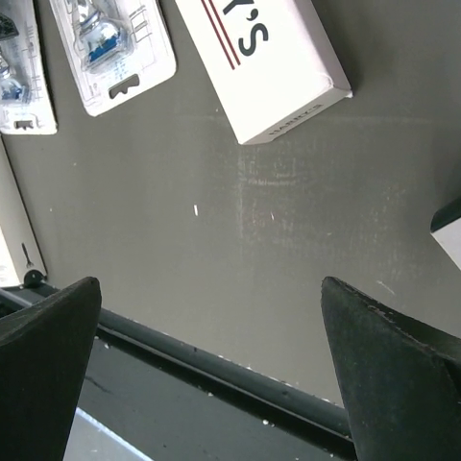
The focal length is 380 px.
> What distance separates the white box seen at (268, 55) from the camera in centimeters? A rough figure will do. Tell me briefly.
Close to 18 centimeters.
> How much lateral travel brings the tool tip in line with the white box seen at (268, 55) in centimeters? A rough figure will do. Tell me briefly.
My estimate is 3 centimeters right.
